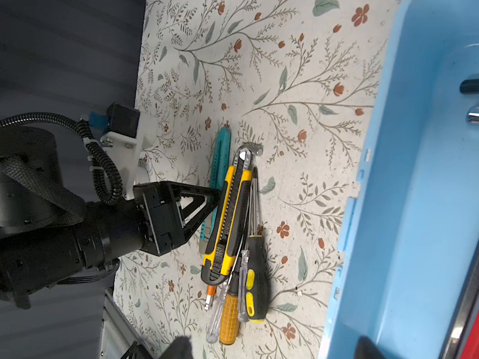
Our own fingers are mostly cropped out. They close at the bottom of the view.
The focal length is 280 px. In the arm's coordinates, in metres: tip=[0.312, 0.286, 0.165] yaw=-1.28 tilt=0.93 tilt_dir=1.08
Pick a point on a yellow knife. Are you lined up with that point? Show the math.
Yellow knife: at (229, 218)
Spot straight below the gripper: (410, 289)
Error right in the picture ≈ -0.197 m
Error up in the picture ≈ 0.055 m
Picture right, in the arm's axes = (cos(yaw), sin(yaw)) = (cos(-1.28), sin(-1.28)) = (0.287, -0.958)
Picture up, in the arm's axes = (-sin(yaw), cos(yaw)) = (0.958, 0.287)
Move = error right * picture right + error up * picture up = -0.197 * (0.287, -0.958) + 0.055 * (0.958, 0.287) = (-0.004, 0.205) m
New position = tip + move = (0.312, 0.286) + (-0.004, 0.205) = (0.308, 0.491) m
Length of the move = sqrt((-0.004)^2 + 0.205^2) = 0.205 m
Lined up (within 0.02 m)? 0.205 >= 0.02, so no
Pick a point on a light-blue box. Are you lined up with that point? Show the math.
Light-blue box: at (426, 232)
Spot straight below the gripper: (410, 289)
Error right in the picture ≈ 0.014 m
Error up in the picture ≈ 0.039 m
Picture right, in the arm's axes = (cos(yaw), sin(yaw)) = (cos(-1.28), sin(-1.28)) = (0.287, -0.958)
Picture up, in the arm's axes = (-sin(yaw), cos(yaw)) = (0.958, 0.287)
Move = error right * picture right + error up * picture up = 0.014 * (0.287, -0.958) + 0.039 * (0.958, 0.287) = (0.041, -0.002) m
New position = tip + move = (0.312, 0.286) + (0.041, -0.002) = (0.353, 0.284) m
Length of the move = sqrt(0.041^2 + (-0.002)^2) = 0.041 m
Lined up (within 0.02 m)? 0.041 >= 0.02, so no
